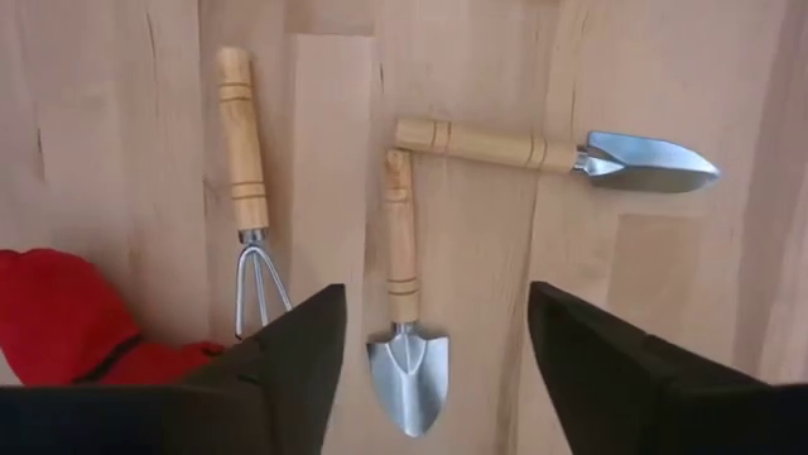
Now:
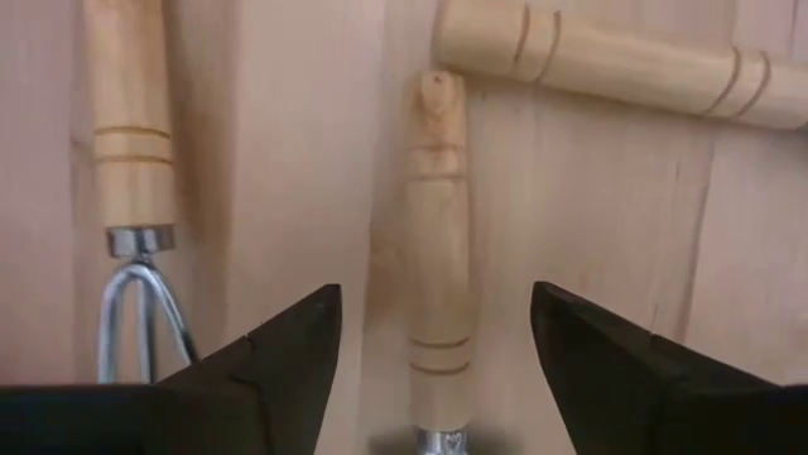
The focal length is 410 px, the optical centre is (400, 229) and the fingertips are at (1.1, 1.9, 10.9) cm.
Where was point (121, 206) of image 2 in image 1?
[247, 220]
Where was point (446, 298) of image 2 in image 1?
[403, 258]
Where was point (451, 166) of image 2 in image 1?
[403, 196]
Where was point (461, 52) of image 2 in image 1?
[405, 143]
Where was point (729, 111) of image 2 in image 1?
[534, 165]
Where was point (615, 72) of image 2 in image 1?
[478, 150]
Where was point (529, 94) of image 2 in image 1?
[444, 157]
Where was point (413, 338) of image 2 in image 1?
[387, 278]
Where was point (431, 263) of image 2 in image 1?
[395, 242]
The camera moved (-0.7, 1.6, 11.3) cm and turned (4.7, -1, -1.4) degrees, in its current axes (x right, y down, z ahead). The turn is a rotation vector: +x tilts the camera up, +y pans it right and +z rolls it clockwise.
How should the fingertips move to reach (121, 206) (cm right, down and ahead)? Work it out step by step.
Match in image 1: (247, 220)
Lens distortion: small
Corrected for the turn = (247, 220) rotated by (-4.7, 1, 1.4) degrees = (255, 250)
Disparity in x = 255 - 121 = 134 px
Pixels from centre = 255 - 400 = -145 px
Depth = (focal length · move right - pixels from centre · move ahead) / disparity = (410 · (-0.7) - (-145) · 11.3) / 134 = (-287 - (-1638.5)) / 134 = 1351.5 / 134 = 10.1 cm
Right of the camera = (x - centre x) · depth / focal length = (121 - 400) · 10.1 / 410 = -6.9 cm
Down from the camera = (y - centre y) · depth / focal length = (206 - 229) · 10.1 / 410 = -0.6 cm
Offset = (right, down, depth) - fingertips = (-6.9, -0.6, 10.1) - (1.1, 1.9, 10.9) = (-8.0, -2.5, -0.8) cm
Between the fingers? no
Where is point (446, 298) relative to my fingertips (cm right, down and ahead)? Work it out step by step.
Match in image 1: (403, 258)
Lens distortion: small
Corrected for the turn = (403, 258) rotated by (-4.7, 1, 1.4) degrees = (409, 292)
Disparity in x = 409 - 446 = -37 px
Pixels from centre = 409 - 400 = 9 px
Depth = (focal length · move right - pixels from centre · move ahead) / disparity = (410 · (-0.7) - 9 · 11.3) / (-37) = (-287 - 101.7) / (-37) = -388.7 / (-37) = 10.5 cm
Right of the camera = (x - centre x) · depth / focal length = (446 - 400) · 10.5 / 410 = 1.2 cm
Down from the camera = (y - centre y) · depth / focal length = (298 - 229) · 10.5 / 410 = 1.8 cm
Offset = (right, down, depth) - fingertips = (1.2, 1.8, 10.5) - (1.1, 1.9, 10.9) = (0.1, -0.1, -0.4) cm
Between the fingers? yes
